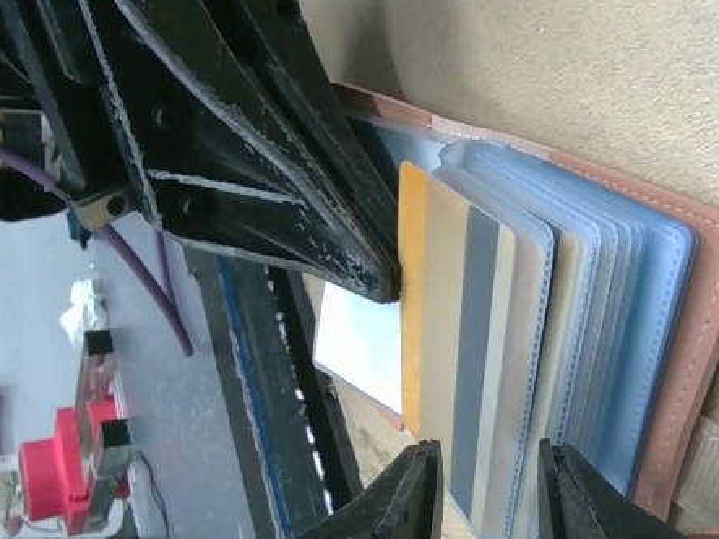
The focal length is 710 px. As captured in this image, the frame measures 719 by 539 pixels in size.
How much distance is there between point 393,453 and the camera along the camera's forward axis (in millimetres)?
264

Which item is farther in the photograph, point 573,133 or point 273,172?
point 273,172

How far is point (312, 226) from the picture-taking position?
0.672 feet

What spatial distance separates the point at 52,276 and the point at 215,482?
2.664 m

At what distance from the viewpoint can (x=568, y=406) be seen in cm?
14.5

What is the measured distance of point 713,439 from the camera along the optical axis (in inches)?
5.12

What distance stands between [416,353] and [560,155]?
0.226 feet

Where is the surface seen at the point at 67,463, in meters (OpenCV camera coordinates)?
(-0.400, 0.273, 1.066)

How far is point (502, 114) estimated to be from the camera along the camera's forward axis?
0.618ft

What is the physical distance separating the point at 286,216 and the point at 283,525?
0.213 metres

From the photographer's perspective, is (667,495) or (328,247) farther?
(328,247)

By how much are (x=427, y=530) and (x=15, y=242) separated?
3.124 meters

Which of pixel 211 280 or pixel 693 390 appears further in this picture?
pixel 211 280

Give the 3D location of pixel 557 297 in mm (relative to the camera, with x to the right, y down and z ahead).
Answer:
(41, 6, 140)

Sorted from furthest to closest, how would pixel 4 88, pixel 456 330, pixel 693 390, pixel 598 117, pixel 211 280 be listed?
pixel 211 280 → pixel 4 88 → pixel 456 330 → pixel 598 117 → pixel 693 390

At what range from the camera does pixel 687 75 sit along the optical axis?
0.132 m

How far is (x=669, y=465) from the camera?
13.5 centimetres

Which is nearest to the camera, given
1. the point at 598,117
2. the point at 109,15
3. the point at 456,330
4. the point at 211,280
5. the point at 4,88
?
the point at 598,117

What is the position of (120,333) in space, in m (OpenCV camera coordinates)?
(-0.247, 0.069, 0.807)

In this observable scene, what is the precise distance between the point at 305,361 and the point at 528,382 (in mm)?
203

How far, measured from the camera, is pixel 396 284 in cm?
19.9

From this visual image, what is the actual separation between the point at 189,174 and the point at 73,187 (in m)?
0.036

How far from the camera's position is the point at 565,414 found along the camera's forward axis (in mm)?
146
